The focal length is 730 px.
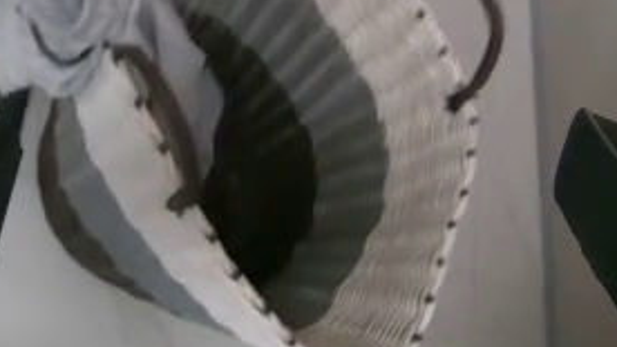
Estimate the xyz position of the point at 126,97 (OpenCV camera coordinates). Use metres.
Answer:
(-0.137, -0.057, 0.533)

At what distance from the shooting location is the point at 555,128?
1321 millimetres

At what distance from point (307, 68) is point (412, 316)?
35.8cm

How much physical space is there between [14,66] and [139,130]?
105mm

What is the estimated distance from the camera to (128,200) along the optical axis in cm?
63.3

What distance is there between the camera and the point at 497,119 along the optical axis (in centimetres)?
131.9

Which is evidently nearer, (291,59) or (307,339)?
(307,339)

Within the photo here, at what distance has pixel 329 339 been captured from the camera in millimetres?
691

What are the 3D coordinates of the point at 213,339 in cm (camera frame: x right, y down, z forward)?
(-13.4, 23.0, 100.8)

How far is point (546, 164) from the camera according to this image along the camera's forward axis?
1.32 metres

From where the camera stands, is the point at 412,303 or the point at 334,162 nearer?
the point at 412,303

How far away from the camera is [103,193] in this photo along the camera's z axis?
67.1 cm

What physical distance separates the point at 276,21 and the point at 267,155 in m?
0.18

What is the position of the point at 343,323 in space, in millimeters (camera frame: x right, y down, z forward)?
(31, 144, 711)

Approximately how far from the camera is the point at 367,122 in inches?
32.77

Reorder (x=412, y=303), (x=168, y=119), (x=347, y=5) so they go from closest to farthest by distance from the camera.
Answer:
(x=168, y=119)
(x=412, y=303)
(x=347, y=5)

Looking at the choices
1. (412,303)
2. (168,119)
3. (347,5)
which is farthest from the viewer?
(347,5)

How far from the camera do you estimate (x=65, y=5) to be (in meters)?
0.48

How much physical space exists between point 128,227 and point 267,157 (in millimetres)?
316

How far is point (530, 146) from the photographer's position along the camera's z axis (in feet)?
4.39

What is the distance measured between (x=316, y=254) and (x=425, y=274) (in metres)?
0.21

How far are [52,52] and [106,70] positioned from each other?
4.3 centimetres
